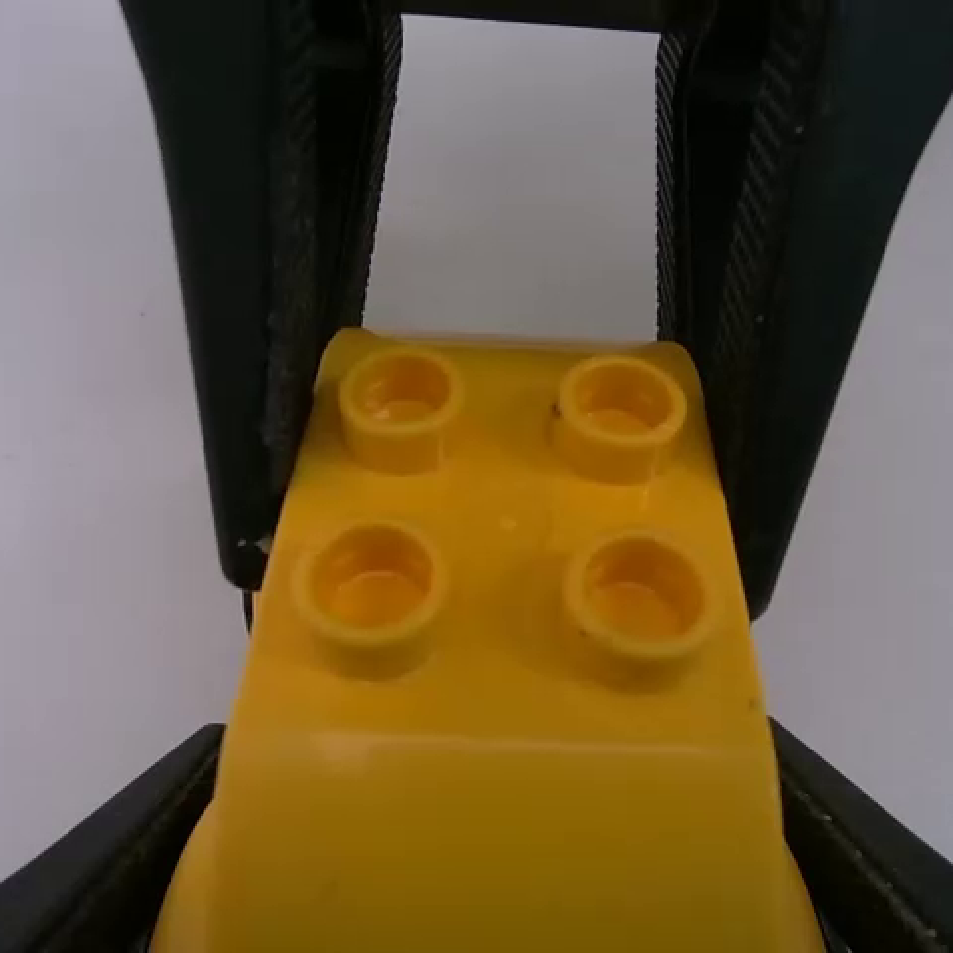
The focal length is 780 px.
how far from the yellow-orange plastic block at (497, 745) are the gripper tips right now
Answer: 1.9in.
